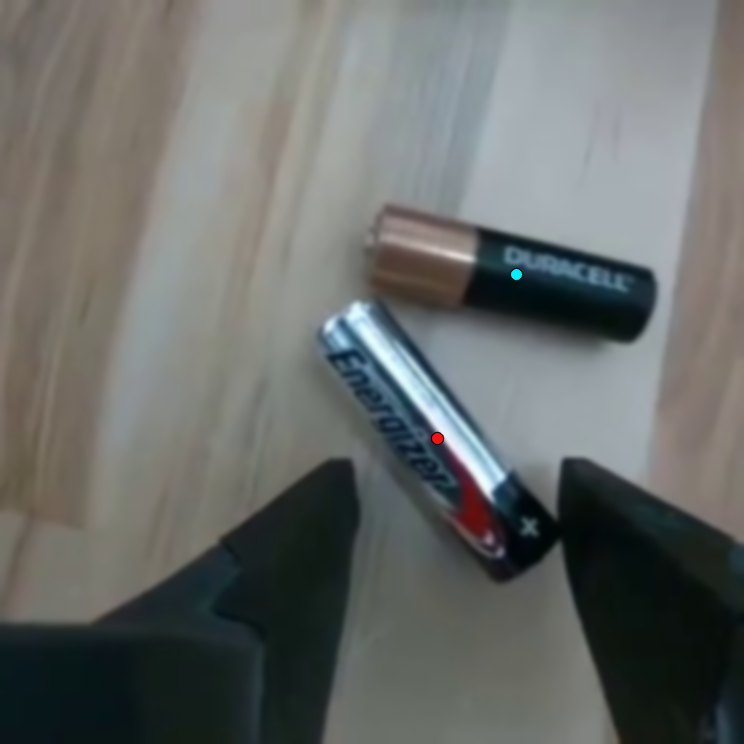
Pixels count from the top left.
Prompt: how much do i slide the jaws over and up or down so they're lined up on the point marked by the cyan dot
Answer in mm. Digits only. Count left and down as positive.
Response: -10, -33

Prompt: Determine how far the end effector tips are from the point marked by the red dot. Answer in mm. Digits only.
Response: 11

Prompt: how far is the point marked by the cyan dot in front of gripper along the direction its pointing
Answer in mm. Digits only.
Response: 13

